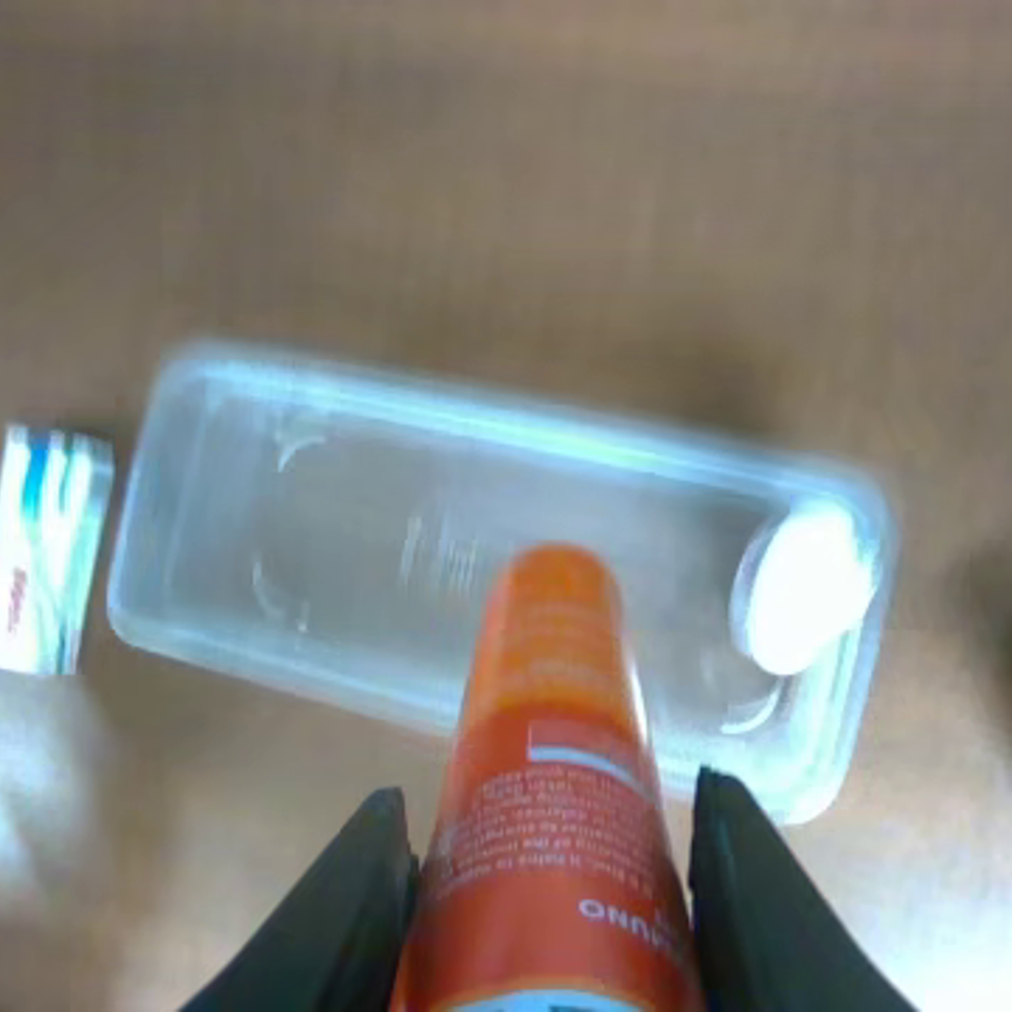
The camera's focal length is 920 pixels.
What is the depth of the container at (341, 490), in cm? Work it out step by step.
Real span ≈ 40.5 cm
Opposite edges: (129, 489), (872, 657)
Span in the image = √((872 - 129)² + (657 - 489)²) = 762 px
Distance from the camera = focal length × real span / span in the image = 920 × 40.5 / 762 = 48.9 cm
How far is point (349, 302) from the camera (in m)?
0.504
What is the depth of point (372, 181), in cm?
50.8
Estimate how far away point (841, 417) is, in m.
0.447
